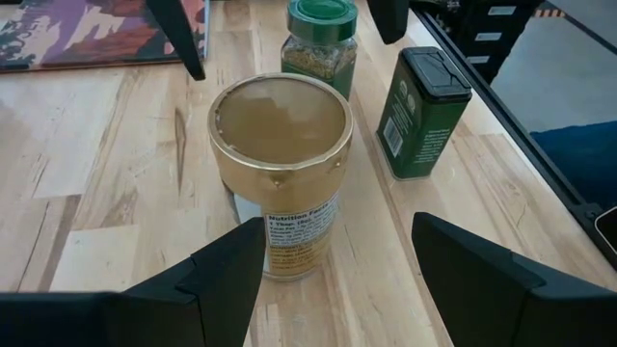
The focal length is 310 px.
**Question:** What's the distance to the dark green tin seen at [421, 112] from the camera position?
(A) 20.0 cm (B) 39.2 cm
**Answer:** A

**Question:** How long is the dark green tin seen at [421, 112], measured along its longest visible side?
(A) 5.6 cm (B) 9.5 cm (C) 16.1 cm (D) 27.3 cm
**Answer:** B

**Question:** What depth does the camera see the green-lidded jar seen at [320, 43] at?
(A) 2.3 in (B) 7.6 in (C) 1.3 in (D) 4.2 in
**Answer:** B

